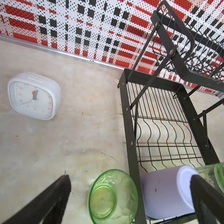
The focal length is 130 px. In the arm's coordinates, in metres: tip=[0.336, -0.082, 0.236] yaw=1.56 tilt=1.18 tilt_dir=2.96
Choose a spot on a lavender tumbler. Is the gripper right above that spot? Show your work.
Lavender tumbler: pixel (163, 189)
Spot straight below the gripper: (85, 207)
Error right in the image: about 0.098 m
Error up in the image: about 0.014 m
Image right, in the arm's axes = (cos(yaw), sin(yaw)) = (cos(1.56), sin(1.56)) = (0.011, 1.000)
Image up, in the arm's axes = (-sin(yaw), cos(yaw)) = (-1.000, 0.011)
Move = error right * image right + error up * image up = 0.098 * (0.011, 1.000) + 0.014 * (-1.000, 0.011) = (-0.013, 0.098) m
New position = tip + move = (0.336, -0.082) + (-0.013, 0.098) = (0.323, 0.016) m
Distance to move = sqrt((-0.013)^2 + 0.098^2) = 0.099 m
Lined up (within 0.02 m)? 0.099 >= 0.02, so no
